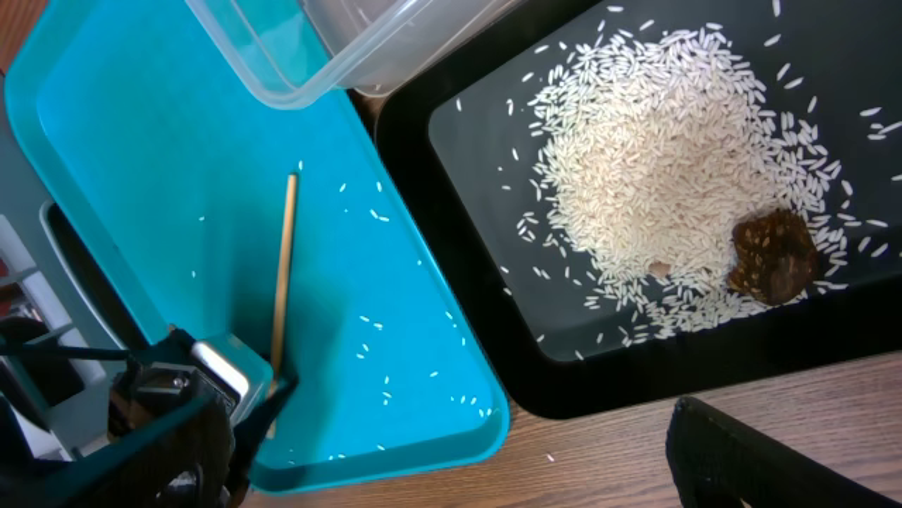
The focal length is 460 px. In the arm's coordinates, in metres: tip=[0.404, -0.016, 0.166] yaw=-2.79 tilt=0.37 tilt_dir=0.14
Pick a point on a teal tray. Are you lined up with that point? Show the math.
Teal tray: pixel (158, 148)
Going straight down, the gripper lands at: (562, 216)
Gap right in the image ~ -0.299 m
Gap up in the image ~ 0.019 m
Image right, in the arm's axes = (cos(yaw), sin(yaw)) = (cos(-2.79), sin(-2.79)) = (-0.939, -0.344)
Image up, in the arm's axes = (-sin(yaw), cos(yaw)) = (0.344, -0.939)
Move = gap right * image right + gap up * image up = -0.299 * (-0.939, -0.344) + 0.019 * (0.344, -0.939) = (0.287, 0.085) m
New position = tip + move = (0.404, -0.016) + (0.287, 0.085) = (0.691, 0.069) m
Distance to move = sqrt(0.287**2 + 0.085**2) = 0.299 m
Lined up (within 0.02 m)? 0.299 >= 0.02, so no
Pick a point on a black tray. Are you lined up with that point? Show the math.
Black tray: pixel (828, 330)
Going straight down, the gripper lands at: (562, 216)
Gap right in the image ~ 0.125 m
Gap up in the image ~ -0.039 m
Image right, in the arm's axes = (cos(yaw), sin(yaw)) = (cos(-2.79), sin(-2.79)) = (-0.939, -0.344)
Image up, in the arm's axes = (-sin(yaw), cos(yaw)) = (0.344, -0.939)
Move = gap right * image right + gap up * image up = 0.125 * (-0.939, -0.344) + (-0.039) * (0.344, -0.939) = (-0.131, -0.006) m
New position = tip + move = (0.404, -0.016) + (-0.131, -0.006) = (0.273, -0.022) m
Distance to move = sqrt((-0.131)**2 + (-0.006)**2) = 0.131 m
Lined up (within 0.02 m)? 0.131 >= 0.02, so no
